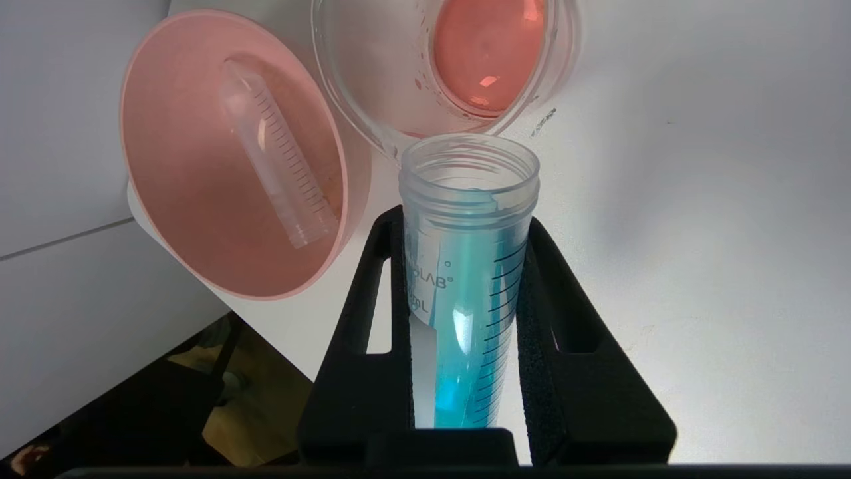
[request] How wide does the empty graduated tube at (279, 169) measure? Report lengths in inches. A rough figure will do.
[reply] 1 in.
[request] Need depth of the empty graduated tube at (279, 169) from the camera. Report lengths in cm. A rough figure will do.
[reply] 25 cm.
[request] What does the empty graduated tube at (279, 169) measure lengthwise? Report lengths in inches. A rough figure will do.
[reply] 5 in.
